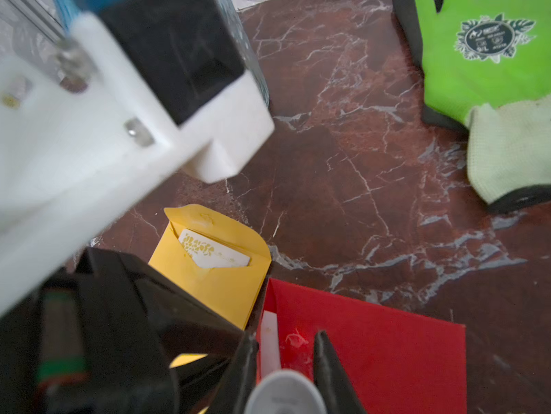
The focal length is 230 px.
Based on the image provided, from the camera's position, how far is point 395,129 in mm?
177

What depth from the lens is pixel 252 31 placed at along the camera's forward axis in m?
0.318

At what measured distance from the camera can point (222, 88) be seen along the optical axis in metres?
0.066

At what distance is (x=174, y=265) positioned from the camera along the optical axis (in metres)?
0.193

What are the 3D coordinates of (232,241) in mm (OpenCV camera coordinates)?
(-33, 25, 180)

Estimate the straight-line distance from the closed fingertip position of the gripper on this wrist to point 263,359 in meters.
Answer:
0.044

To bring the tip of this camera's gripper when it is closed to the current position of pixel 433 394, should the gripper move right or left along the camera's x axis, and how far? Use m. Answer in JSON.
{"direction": "right", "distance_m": 0.071}

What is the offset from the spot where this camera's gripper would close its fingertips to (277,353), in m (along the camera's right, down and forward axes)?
(-0.002, 0.025, 0.035)

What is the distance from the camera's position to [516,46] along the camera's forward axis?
0.154 meters

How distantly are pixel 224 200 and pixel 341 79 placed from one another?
0.153 metres

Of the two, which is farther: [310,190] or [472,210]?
[310,190]

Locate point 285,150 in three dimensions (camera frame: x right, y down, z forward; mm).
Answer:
(9, -47, 208)

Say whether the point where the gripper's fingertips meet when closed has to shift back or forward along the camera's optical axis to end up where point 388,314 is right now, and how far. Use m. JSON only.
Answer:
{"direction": "forward", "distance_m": 0.032}

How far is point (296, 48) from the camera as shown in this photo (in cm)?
26.7

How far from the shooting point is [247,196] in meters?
0.201

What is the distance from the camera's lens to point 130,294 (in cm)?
7.2

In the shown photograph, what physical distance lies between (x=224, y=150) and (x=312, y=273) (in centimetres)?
10.9

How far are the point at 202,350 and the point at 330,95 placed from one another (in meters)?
0.212

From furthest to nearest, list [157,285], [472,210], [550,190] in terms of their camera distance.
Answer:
[472,210], [550,190], [157,285]

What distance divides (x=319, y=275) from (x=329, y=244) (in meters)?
0.021

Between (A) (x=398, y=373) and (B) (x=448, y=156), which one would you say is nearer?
(A) (x=398, y=373)

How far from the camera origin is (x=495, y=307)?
0.113 metres

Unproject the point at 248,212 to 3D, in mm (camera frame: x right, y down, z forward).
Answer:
(-22, 4, 194)

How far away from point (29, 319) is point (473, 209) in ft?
0.631

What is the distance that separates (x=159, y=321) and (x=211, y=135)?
5.1 cm

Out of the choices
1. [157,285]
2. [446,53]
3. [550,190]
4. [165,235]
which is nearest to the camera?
[157,285]

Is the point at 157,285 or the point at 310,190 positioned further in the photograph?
the point at 310,190
